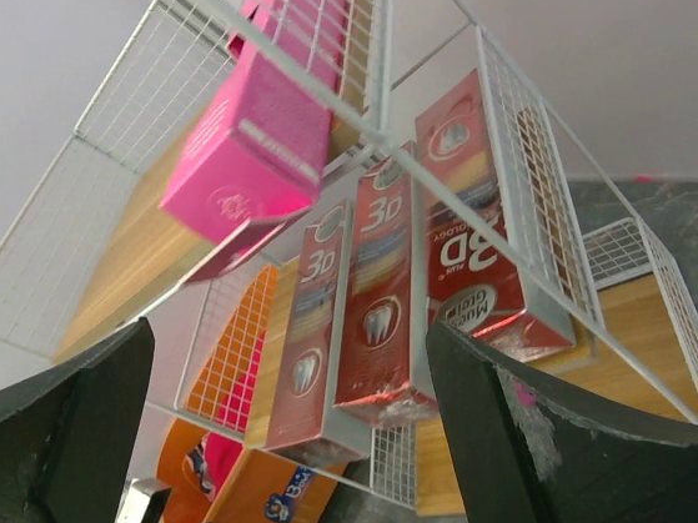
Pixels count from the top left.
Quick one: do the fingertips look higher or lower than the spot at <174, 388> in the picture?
In the picture, the fingertips appear higher than the spot at <174, 388>.

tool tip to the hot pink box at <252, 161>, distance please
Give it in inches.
2.1 in away.

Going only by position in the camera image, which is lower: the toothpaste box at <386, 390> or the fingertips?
The toothpaste box at <386, 390> is lower in the camera image.

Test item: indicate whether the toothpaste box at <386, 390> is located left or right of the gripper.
Confirmed: right.

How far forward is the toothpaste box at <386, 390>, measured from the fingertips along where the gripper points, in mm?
Still 34 mm.

